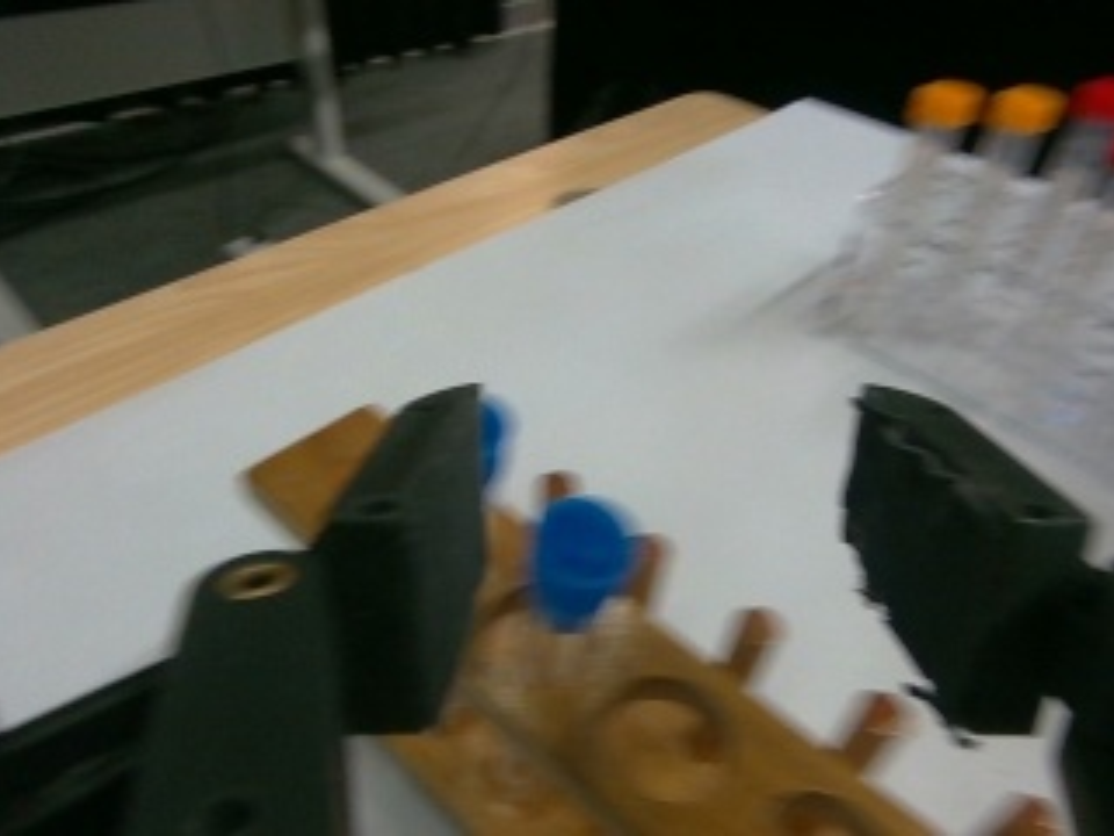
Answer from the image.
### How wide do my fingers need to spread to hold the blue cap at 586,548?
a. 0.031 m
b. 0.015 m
b.

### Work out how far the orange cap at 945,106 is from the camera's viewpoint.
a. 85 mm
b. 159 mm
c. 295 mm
c.

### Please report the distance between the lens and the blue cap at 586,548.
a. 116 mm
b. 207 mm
a.

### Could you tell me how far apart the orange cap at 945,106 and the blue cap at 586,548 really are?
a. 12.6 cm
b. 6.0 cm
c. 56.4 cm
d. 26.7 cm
d.

